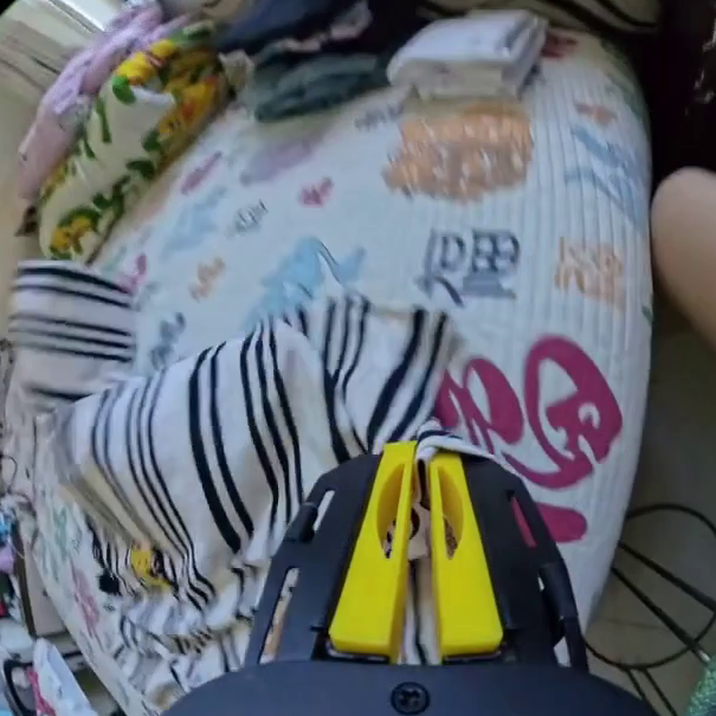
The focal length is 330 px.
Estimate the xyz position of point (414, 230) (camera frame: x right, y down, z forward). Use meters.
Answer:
(0.071, -0.177, 0.444)

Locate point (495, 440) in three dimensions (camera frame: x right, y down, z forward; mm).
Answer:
(144, 84, 320)

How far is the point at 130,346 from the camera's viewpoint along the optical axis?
28.82 inches

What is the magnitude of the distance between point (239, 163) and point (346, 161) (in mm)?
381

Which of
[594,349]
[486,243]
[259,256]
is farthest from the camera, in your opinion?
[259,256]

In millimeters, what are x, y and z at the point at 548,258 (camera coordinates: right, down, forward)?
(215, -128, 348)

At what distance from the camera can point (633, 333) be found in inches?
11.79

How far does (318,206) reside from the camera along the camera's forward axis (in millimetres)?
552

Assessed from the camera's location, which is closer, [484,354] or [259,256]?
[484,354]

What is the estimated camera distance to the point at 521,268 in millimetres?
358

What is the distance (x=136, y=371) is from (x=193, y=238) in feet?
1.052

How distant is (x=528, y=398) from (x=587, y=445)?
83mm

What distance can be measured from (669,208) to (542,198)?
0.172m

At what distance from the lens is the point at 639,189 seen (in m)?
0.336

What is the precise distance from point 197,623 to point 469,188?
30.63 inches

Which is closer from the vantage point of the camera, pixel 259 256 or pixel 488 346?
pixel 488 346

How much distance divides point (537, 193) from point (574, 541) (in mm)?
442

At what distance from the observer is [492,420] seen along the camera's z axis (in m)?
0.327

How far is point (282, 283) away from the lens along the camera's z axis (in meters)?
0.520

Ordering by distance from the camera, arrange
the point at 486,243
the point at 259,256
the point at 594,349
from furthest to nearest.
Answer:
the point at 259,256 → the point at 486,243 → the point at 594,349

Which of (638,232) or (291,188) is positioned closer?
(638,232)

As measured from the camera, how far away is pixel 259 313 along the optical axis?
1.706 ft

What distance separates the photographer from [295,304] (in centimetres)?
49.2
